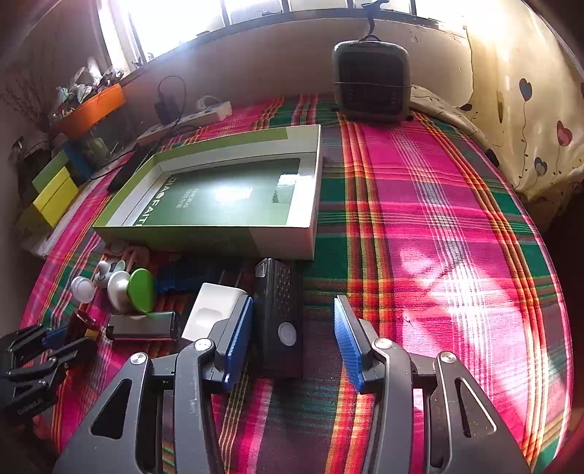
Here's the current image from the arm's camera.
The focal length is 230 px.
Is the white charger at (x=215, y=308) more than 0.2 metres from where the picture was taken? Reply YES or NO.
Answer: NO.
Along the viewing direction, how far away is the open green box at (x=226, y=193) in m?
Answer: 0.218 metres.
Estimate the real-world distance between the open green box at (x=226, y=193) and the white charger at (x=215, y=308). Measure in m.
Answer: 0.132 metres.
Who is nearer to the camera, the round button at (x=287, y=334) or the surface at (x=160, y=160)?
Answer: The round button at (x=287, y=334).
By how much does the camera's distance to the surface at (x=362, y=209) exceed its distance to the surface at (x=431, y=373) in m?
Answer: 0.120 metres.
